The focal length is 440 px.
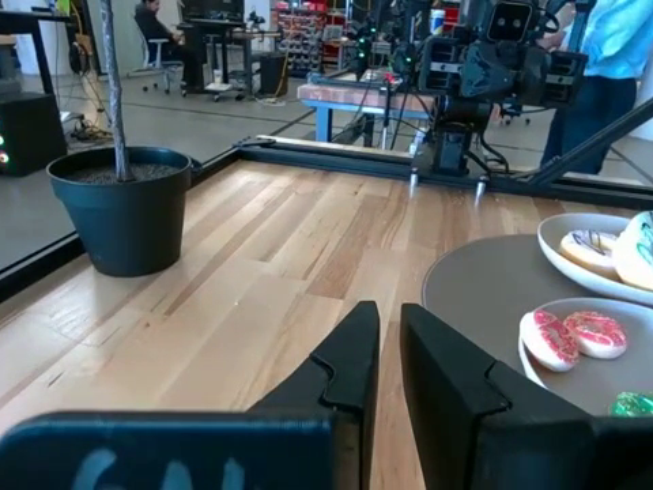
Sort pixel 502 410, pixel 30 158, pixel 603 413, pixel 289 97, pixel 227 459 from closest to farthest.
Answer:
pixel 227 459 < pixel 502 410 < pixel 603 413 < pixel 30 158 < pixel 289 97

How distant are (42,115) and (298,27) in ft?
8.558

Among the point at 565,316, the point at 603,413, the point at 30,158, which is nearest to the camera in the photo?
the point at 603,413

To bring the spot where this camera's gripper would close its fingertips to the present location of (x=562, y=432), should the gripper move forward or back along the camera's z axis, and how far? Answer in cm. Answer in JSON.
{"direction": "back", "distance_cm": 6.9}

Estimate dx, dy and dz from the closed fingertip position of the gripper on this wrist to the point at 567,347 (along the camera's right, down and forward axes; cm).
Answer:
(17.1, 6.0, 22.1)

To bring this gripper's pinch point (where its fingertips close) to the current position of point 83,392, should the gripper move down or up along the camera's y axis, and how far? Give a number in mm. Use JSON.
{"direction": "down", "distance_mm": 82}

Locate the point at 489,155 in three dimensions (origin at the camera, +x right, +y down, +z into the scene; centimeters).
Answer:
(30.5, -16.7, 80.8)

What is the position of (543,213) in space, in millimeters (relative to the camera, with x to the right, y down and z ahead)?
(336, -50, 658)

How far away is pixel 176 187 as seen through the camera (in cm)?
43.1

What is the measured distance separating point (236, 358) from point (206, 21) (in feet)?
16.825

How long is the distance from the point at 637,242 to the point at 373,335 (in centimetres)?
44.1

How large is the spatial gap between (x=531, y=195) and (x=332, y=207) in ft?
1.150

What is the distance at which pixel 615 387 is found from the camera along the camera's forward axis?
32.0 centimetres

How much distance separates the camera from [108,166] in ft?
1.540

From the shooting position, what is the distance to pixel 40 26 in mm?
3942

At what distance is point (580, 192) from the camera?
0.700 metres

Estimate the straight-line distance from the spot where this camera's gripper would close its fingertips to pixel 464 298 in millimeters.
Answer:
344

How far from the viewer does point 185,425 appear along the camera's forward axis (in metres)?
0.036

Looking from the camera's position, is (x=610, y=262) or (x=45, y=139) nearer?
(x=610, y=262)

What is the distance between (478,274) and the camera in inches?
18.61

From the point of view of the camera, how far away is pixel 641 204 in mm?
679

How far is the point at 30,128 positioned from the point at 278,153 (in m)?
3.312

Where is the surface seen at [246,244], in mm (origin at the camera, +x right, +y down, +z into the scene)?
(-92, -1, 525)

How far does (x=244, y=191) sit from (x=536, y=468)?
0.671 m

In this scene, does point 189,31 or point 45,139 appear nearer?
point 45,139

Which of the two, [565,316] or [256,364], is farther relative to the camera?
[565,316]

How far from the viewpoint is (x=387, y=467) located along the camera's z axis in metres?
0.265
